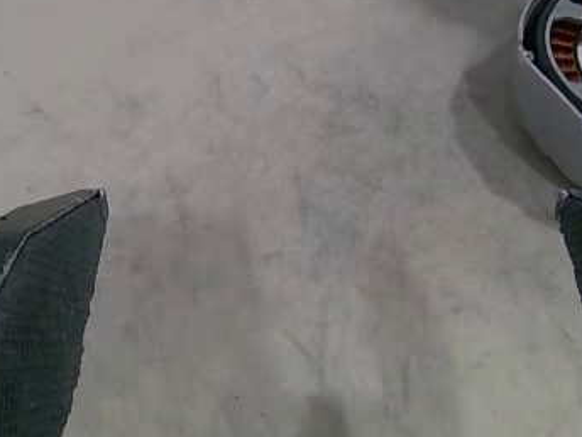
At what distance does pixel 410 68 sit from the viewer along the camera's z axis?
0.238 m

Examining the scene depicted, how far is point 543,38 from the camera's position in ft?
0.647

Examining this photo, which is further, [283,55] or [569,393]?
[283,55]

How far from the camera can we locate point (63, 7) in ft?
0.992

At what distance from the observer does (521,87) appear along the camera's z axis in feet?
0.652

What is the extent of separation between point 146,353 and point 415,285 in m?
0.076

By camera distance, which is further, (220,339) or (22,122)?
(22,122)

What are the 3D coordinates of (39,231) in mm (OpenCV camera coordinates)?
(-30, 1, 79)

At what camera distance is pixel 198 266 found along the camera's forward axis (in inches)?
7.91

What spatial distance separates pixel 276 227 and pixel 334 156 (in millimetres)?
33

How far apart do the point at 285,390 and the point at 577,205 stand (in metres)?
0.098

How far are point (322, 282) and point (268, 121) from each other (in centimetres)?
7.0

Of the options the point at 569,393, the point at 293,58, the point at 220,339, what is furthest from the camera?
the point at 293,58

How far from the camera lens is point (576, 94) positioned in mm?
183

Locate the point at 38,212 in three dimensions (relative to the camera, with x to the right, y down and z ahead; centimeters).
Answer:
(-3.4, -0.1, 8.8)

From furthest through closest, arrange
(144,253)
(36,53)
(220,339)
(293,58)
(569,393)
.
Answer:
(36,53) → (293,58) → (144,253) → (220,339) → (569,393)

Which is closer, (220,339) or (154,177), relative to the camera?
(220,339)

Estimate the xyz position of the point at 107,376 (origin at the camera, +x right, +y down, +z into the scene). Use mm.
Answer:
(-50, 43, 184)

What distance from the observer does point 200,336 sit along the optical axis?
0.187 m

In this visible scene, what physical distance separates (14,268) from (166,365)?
0.382 ft

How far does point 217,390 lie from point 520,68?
126 mm

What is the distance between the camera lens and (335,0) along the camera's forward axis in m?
0.270

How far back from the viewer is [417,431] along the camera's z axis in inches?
6.36
